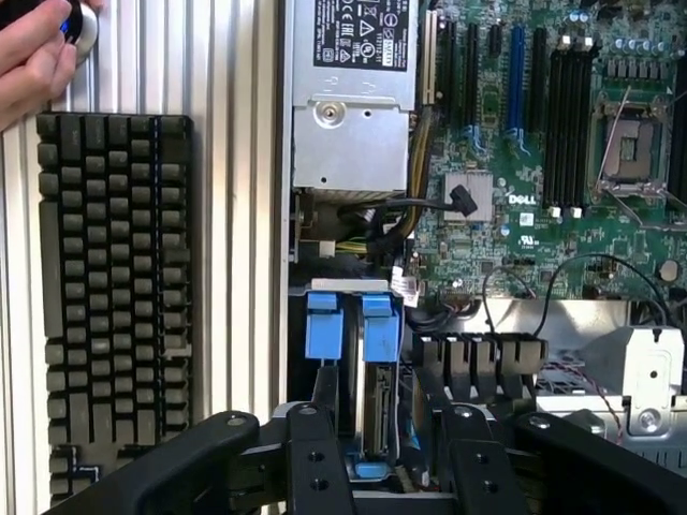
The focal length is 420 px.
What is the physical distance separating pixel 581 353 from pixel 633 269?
9.1 centimetres

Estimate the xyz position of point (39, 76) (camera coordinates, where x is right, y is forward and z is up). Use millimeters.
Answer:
(-234, 321, 143)

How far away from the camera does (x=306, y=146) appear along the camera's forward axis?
22.7 centimetres

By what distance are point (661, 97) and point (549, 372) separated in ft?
0.921

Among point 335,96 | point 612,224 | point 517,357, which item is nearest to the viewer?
point 335,96

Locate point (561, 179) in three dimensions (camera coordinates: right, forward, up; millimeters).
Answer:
(203, 390, 77)

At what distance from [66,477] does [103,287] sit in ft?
0.580

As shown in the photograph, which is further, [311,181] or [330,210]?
[330,210]

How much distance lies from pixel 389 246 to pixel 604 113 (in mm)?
252

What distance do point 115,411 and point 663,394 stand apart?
45.6 cm

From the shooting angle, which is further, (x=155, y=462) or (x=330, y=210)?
(x=330, y=210)

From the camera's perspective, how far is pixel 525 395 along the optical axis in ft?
1.053

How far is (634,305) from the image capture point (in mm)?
428

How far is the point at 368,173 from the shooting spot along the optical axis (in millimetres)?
231

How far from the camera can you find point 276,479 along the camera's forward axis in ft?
0.325

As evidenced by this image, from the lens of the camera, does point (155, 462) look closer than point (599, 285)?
Yes

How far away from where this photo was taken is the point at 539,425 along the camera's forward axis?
0.331 ft

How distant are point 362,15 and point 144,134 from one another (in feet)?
0.711

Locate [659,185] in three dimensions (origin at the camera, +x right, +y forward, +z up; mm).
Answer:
(302, 398, 73)

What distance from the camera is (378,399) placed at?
0.258m

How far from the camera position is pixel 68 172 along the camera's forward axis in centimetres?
34.5

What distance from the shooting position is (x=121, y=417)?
0.369 meters

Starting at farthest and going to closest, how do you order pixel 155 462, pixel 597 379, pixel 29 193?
pixel 29 193
pixel 597 379
pixel 155 462
